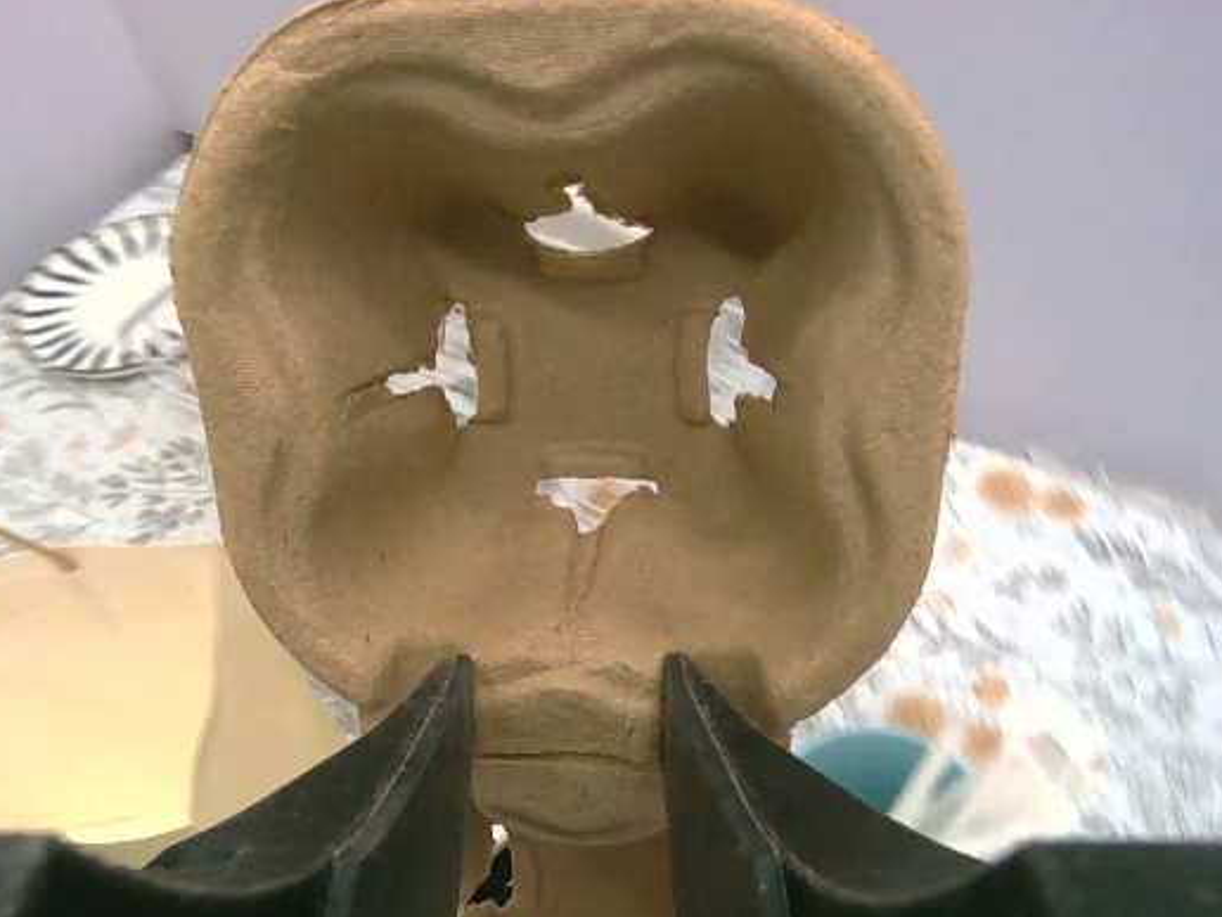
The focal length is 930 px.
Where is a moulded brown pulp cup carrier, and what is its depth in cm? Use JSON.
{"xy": [380, 155], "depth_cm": 12.8}
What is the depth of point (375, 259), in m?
0.144
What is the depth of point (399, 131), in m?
0.123
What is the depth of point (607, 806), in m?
0.150
